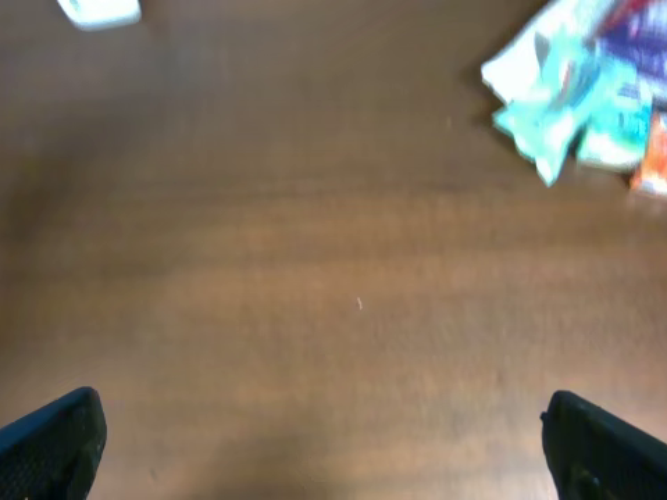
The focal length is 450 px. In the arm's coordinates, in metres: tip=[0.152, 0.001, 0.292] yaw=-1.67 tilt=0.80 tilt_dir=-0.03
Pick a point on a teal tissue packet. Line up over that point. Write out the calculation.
Teal tissue packet: at (582, 77)
Where the gripper would land: (347, 421)
Error right in the image ≈ 0.222 m
Error up in the image ≈ 0.300 m
Image right, in the arm's axes = (cos(yaw), sin(yaw)) = (cos(-1.67), sin(-1.67)) = (-0.099, -0.995)
Image up, in the arm's axes = (-sin(yaw), cos(yaw)) = (0.995, -0.099)
Move = error right × image right + error up × image up = 0.222 × (-0.099, -0.995) + 0.300 × (0.995, -0.099) = (0.277, -0.251) m
Target = tip + move = (0.152, 0.001) + (0.277, -0.251) = (0.429, -0.250) m
Length of the move = √(0.277² + (-0.251)²) = 0.374 m
Lined up to begin with (within 0.02 m)? 0.374 ≥ 0.02, so no
